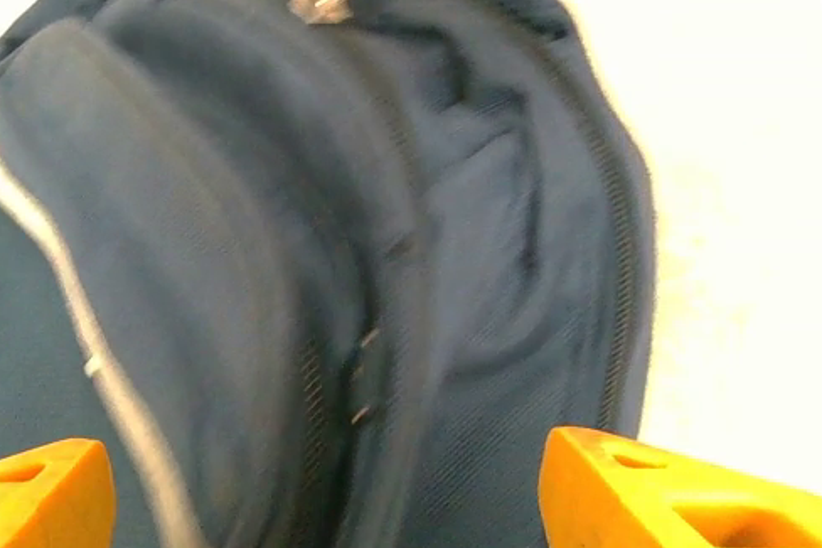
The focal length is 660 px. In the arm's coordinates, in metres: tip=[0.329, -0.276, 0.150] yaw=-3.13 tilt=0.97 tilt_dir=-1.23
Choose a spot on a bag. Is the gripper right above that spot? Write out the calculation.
Bag: at (315, 429)
Going straight down, the gripper lands at: (453, 492)
Error right in the image ≈ -0.020 m
Error up in the image ≈ 0.011 m
Image right, in the arm's axes = (cos(yaw), sin(yaw)) = (cos(-3.13), sin(-3.13)) = (-1.000, -0.012)
Image up, in the arm's axes = (-sin(yaw), cos(yaw)) = (0.012, -1.000)
Move = error right × image right + error up × image up = -0.020 × (-1.000, -0.012) + 0.011 × (0.012, -1.000) = (0.020, -0.011) m
Target = tip + move = (0.329, -0.276) + (0.020, -0.011) = (0.349, -0.287) m
Length of the move = √(0.020² + (-0.011)²) = 0.023 m
Lined up (within 0.02 m)? 0.023 ≥ 0.02, so no
